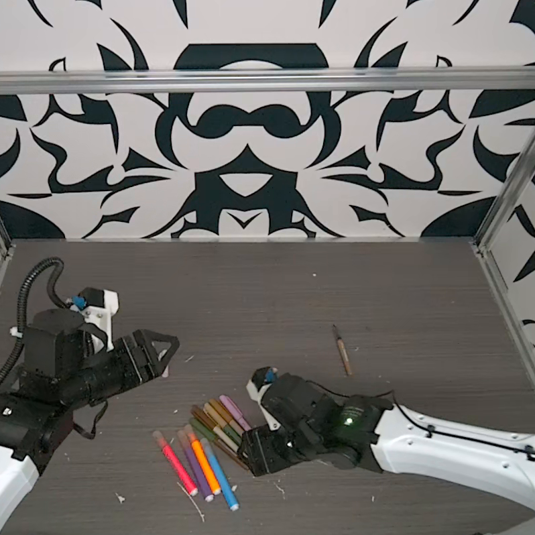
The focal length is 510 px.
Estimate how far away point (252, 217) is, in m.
1.229
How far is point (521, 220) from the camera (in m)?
1.143
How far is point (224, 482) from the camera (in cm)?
85.7
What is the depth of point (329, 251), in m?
1.257
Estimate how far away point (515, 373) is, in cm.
101.9
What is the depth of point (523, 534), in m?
0.572
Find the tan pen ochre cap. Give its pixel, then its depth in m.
(342, 348), 1.030 m
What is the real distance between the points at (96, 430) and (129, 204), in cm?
67.6
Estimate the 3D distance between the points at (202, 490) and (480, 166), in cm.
90.0
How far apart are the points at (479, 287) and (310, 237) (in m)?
0.410
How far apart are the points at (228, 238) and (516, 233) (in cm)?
66.4
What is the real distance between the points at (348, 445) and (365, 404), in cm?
5.3
